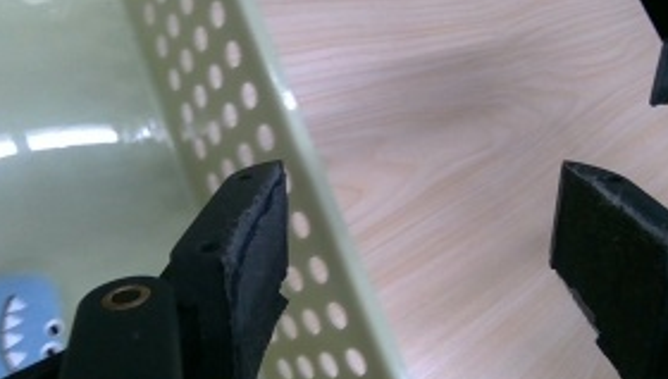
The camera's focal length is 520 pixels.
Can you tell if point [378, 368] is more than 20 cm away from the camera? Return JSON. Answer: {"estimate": false}
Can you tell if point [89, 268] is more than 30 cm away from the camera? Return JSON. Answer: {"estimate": false}
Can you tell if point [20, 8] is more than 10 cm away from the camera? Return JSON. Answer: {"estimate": true}
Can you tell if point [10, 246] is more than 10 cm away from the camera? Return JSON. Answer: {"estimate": true}
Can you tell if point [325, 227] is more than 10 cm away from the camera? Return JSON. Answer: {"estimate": true}
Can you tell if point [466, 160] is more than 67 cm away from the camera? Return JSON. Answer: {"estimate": false}
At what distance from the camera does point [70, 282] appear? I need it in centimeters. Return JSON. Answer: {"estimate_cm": 19.2}
